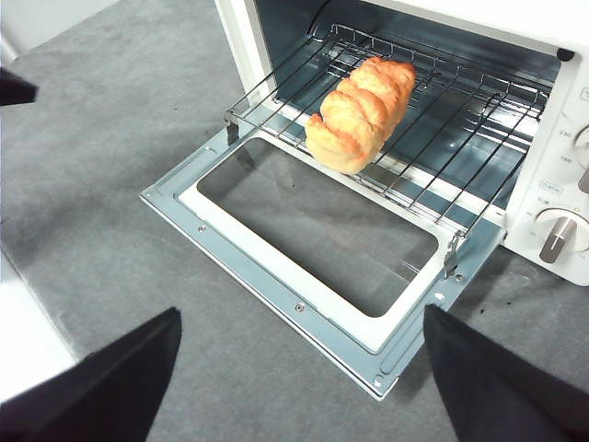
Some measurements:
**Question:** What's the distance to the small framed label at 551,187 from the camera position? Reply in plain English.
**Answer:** The small framed label at 551,187 lies at roughly 10.2 in from the camera.

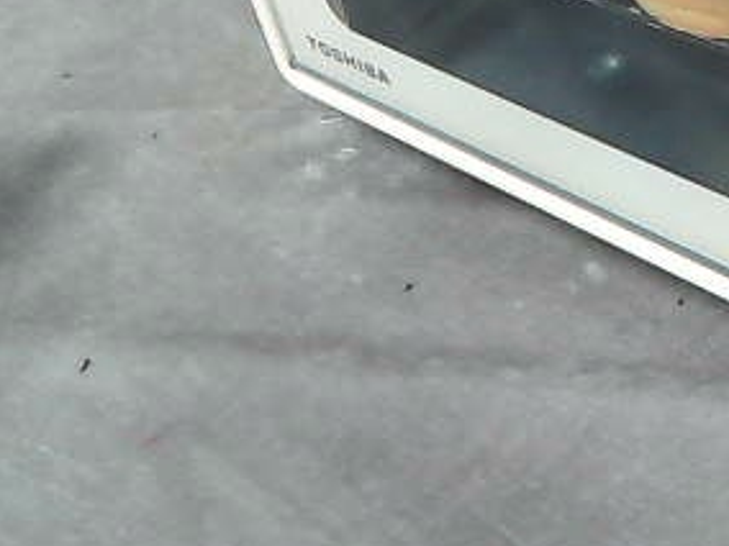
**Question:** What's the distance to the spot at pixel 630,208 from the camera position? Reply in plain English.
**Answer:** The spot at pixel 630,208 lies at roughly 15.3 in from the camera.

